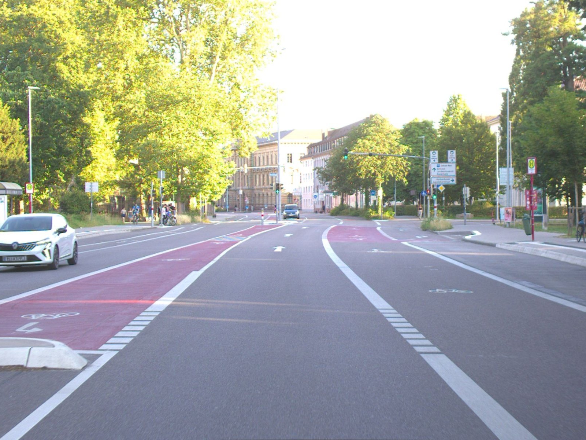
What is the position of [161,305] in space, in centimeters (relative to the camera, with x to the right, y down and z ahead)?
(-199, 128, 1906)

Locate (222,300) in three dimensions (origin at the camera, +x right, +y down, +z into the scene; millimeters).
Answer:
(-1132, 1290, 20326)

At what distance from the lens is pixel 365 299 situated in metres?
20.6

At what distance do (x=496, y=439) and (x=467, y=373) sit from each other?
3324 millimetres

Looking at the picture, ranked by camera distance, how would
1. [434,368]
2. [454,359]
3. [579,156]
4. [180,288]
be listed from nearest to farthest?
[434,368] < [454,359] < [180,288] < [579,156]

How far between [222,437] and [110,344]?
18.7 ft

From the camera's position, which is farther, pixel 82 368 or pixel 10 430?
pixel 82 368

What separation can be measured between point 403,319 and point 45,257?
53.4 feet

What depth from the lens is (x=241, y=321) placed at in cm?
1672

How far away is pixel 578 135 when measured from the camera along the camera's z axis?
53076mm

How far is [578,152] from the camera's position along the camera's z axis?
2102 inches

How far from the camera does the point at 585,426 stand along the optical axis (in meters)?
8.77

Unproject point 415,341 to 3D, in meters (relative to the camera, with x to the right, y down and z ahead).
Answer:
(1.40, 1.38, 14.34)

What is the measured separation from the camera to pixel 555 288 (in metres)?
24.1

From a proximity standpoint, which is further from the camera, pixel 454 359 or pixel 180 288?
pixel 180 288

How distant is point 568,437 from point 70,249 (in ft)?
81.8

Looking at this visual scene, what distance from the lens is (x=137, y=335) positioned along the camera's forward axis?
14839 millimetres

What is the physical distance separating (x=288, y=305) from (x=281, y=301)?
81 centimetres

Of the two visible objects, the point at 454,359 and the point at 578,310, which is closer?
the point at 454,359

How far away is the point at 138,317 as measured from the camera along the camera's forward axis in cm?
1716

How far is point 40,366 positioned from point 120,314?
621 cm

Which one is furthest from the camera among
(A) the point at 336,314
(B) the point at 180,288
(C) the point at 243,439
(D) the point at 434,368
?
(B) the point at 180,288

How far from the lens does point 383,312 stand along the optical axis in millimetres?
18156
